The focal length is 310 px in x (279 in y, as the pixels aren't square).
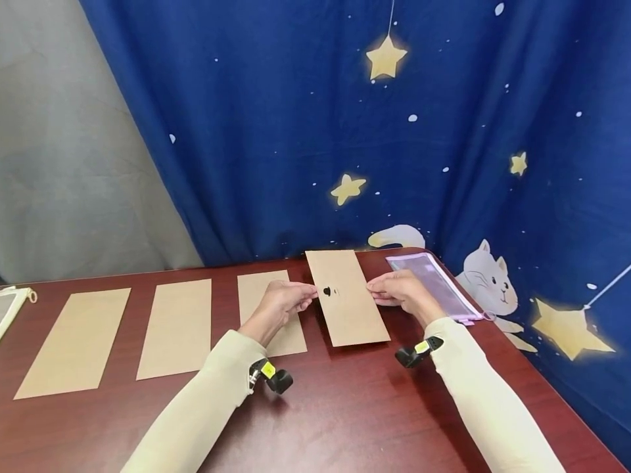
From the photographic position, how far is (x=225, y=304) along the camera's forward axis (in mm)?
599

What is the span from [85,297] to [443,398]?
0.650m

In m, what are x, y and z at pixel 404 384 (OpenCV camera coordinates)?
(0.142, 0.265, 0.505)

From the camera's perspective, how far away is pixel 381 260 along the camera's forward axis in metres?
0.754

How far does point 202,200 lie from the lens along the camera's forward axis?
21.51 inches

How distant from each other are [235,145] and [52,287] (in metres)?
0.486

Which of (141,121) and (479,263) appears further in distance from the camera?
(479,263)

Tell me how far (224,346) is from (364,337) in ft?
0.789

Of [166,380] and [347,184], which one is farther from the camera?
[347,184]

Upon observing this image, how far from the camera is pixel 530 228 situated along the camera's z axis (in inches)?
19.50

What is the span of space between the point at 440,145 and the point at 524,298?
13.27 inches

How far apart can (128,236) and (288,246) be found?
316 millimetres

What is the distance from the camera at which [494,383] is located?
1.301 ft

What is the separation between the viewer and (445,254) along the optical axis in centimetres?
75.7

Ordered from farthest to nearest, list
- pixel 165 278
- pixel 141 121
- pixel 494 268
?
pixel 165 278, pixel 494 268, pixel 141 121

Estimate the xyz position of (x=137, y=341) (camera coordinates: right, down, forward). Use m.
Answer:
(-0.302, 0.197, 0.515)

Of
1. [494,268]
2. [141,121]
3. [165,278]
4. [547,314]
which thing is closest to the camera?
[141,121]

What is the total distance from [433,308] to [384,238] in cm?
31.5

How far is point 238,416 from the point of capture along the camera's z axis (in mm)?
440

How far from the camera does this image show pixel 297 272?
0.692 metres

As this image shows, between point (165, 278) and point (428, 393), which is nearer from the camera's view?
point (428, 393)

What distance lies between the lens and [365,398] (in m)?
0.475

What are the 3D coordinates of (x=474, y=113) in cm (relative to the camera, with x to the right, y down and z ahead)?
(28.7, -24.6, 57.0)
